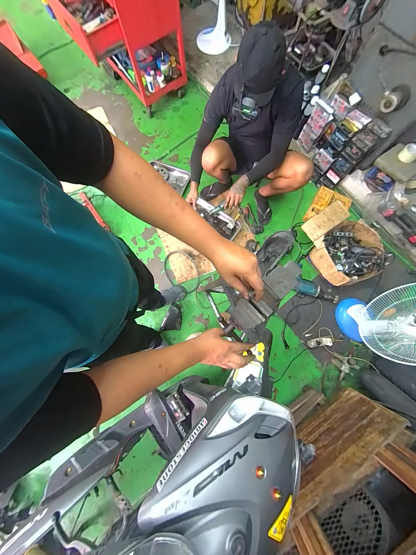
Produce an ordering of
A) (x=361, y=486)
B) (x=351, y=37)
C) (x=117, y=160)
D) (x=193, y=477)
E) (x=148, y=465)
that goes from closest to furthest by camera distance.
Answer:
(x=117, y=160)
(x=193, y=477)
(x=361, y=486)
(x=148, y=465)
(x=351, y=37)

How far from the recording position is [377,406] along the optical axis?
0.802 meters

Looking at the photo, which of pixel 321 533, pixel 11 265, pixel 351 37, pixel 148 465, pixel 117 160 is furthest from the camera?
pixel 351 37

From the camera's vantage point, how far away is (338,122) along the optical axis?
1.200 metres

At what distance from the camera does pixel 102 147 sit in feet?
0.934

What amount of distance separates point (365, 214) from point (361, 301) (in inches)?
23.94

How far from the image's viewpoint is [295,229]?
144.4 cm

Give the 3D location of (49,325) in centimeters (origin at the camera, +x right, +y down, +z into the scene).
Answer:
(-17.6, 5.4, 22.1)

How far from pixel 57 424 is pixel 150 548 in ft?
1.095

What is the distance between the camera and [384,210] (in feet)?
4.130

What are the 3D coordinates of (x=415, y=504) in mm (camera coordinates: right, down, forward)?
(697, 761, 670)

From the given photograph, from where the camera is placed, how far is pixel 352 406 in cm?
87.4

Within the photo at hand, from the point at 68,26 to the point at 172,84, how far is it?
706mm

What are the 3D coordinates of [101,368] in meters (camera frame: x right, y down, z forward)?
(-0.202, 0.173, 0.379)

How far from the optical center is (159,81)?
1.570m

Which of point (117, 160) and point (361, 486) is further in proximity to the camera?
point (361, 486)

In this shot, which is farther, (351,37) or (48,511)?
(351,37)

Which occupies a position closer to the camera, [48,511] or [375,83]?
[48,511]

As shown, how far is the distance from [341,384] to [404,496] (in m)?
0.526

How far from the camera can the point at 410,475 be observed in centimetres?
58.7

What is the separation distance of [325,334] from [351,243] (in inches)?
24.45

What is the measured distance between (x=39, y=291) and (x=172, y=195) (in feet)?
0.795

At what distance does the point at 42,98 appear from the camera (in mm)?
231
